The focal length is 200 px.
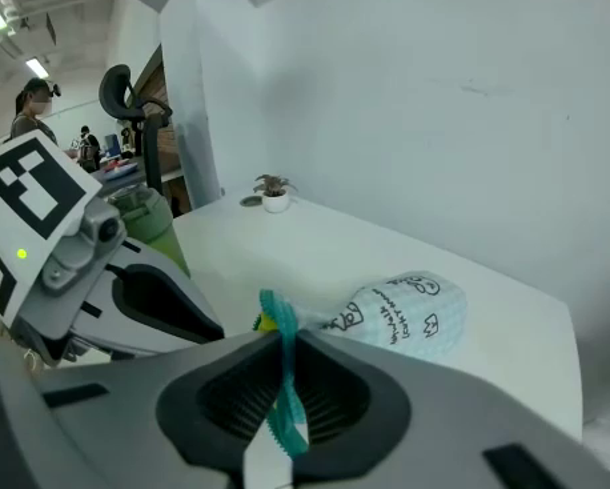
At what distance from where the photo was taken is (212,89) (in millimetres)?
422

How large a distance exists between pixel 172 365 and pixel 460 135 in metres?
0.47

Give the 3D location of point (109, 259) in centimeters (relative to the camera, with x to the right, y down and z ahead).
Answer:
(-13.9, 1.3, 10.9)

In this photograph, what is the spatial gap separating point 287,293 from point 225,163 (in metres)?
0.47

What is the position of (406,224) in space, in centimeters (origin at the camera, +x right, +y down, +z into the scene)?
(24.0, -4.5, 44.7)

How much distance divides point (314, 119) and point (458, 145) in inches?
13.41

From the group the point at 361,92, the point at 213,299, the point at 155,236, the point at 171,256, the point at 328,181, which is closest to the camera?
the point at 155,236

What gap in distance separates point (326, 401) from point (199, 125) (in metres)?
0.69

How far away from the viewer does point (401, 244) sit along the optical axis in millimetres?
355

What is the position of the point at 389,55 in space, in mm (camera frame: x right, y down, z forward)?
(171, -364, 284)

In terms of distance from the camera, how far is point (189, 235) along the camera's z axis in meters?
0.38

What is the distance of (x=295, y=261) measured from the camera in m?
0.32

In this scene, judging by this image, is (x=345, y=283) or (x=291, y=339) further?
(x=345, y=283)

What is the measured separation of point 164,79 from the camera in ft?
3.08

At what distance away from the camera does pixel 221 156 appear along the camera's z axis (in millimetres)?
535

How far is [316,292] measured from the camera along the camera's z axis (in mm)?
272

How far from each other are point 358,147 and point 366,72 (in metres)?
0.17

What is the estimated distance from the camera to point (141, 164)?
107.2 cm

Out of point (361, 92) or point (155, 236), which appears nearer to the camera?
point (155, 236)

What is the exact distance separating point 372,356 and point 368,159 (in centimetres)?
44.8

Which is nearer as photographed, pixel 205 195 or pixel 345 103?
pixel 345 103

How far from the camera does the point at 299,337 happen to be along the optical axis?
0.337 feet

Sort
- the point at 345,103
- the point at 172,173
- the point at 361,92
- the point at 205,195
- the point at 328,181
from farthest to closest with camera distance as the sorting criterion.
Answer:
the point at 172,173, the point at 205,195, the point at 328,181, the point at 345,103, the point at 361,92
